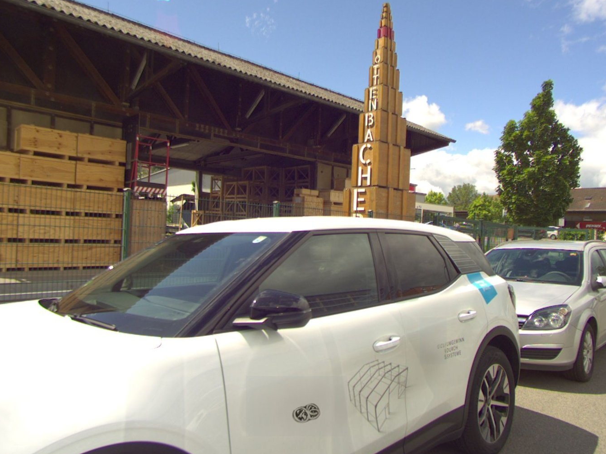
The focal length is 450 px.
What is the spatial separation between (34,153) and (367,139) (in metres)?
8.83

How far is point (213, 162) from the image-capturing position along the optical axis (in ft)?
89.2

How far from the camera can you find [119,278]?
261 centimetres

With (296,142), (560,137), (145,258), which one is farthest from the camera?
(560,137)

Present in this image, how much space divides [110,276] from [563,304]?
4430 mm

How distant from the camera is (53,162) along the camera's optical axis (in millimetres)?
11280

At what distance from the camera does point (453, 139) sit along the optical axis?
2022 centimetres

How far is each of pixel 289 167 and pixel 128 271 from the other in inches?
910

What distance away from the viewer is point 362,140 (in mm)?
10517

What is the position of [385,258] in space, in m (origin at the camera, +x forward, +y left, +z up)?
(2.92, -0.52, -0.20)

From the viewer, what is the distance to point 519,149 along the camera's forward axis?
964 inches

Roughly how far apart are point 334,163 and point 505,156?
10.6 meters

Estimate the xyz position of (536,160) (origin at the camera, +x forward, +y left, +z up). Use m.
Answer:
(23.33, -11.59, 3.18)

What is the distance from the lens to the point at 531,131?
77.0 ft

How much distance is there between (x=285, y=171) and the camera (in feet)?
90.3

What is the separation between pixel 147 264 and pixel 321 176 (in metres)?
17.0

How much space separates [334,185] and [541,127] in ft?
37.6

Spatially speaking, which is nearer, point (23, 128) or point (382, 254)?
point (382, 254)

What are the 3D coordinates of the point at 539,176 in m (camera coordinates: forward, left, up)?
(23.04, -11.57, 2.38)

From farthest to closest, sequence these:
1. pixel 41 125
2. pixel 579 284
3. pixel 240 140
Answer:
pixel 240 140, pixel 41 125, pixel 579 284

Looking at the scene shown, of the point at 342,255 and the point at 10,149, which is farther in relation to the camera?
the point at 10,149

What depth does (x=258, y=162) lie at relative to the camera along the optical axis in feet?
93.0

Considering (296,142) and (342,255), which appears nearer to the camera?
(342,255)
